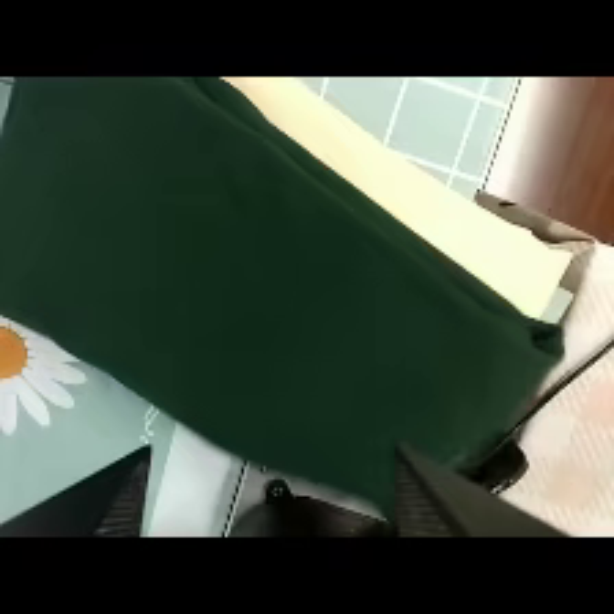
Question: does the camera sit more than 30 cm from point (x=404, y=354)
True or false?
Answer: true

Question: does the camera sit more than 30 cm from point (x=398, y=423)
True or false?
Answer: true

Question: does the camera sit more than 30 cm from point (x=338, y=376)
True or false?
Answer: true

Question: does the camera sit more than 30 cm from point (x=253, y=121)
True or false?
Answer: true

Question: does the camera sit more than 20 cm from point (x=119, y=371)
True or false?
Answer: true

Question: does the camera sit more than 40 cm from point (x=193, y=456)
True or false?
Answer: true

